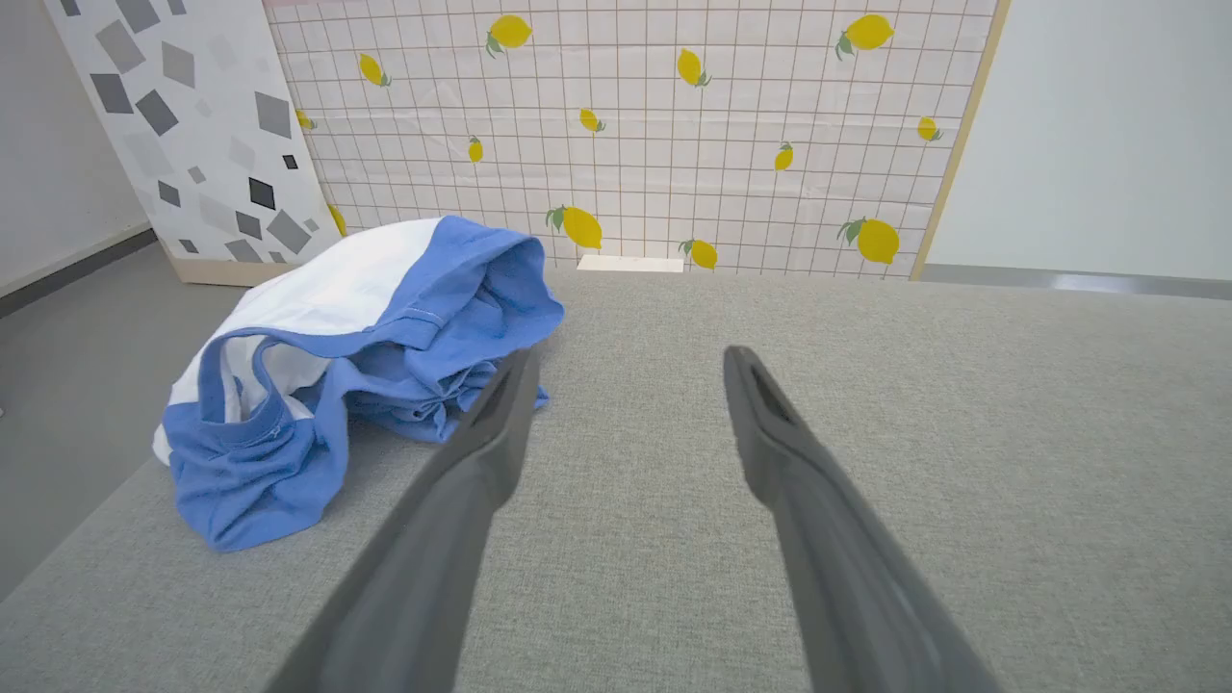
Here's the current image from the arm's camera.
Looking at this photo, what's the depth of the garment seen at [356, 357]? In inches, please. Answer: The depth is 11.3 in.
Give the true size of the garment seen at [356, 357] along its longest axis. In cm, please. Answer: Roughly 25.8 cm at its longest.
